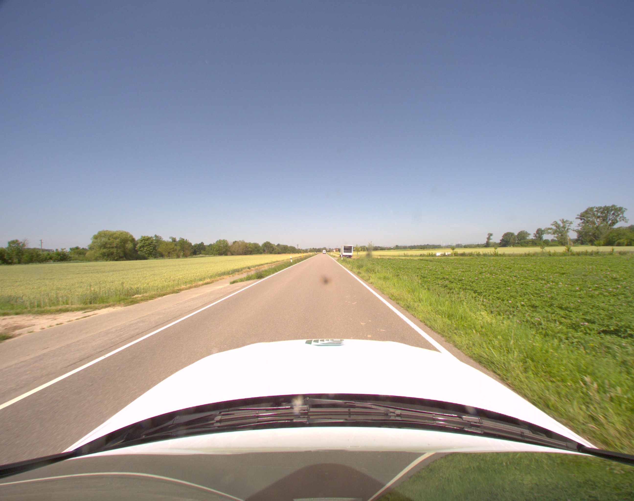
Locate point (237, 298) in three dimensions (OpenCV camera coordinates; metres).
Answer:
(-2.92, 1.71, 8.29)

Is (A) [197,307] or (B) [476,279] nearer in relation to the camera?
(A) [197,307]

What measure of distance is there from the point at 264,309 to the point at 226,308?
1258 millimetres

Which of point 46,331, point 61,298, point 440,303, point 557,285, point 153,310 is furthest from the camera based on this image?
point 61,298

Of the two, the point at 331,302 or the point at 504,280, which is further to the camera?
the point at 504,280

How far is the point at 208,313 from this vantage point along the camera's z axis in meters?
6.40

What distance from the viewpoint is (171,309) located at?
7634 millimetres

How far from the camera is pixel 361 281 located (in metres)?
11.6

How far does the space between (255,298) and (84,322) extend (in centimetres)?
500

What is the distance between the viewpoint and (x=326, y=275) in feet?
47.1

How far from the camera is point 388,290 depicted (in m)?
8.34

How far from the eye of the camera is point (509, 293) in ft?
27.5

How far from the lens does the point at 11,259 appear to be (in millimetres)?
75880

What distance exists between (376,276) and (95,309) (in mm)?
11975

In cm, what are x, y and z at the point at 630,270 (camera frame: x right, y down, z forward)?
(2009, 140, 1543)

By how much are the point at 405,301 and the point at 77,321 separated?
9953mm

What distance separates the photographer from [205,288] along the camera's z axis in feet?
44.2

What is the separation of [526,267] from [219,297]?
22888mm

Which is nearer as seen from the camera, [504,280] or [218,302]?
[218,302]

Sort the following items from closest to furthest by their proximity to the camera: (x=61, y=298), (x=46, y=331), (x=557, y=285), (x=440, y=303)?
(x=440, y=303) < (x=46, y=331) < (x=557, y=285) < (x=61, y=298)

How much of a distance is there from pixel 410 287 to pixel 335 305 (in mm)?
2775

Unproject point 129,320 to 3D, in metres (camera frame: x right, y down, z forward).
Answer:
(-5.62, 2.07, 6.94)

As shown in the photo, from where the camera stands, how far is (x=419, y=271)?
1613cm
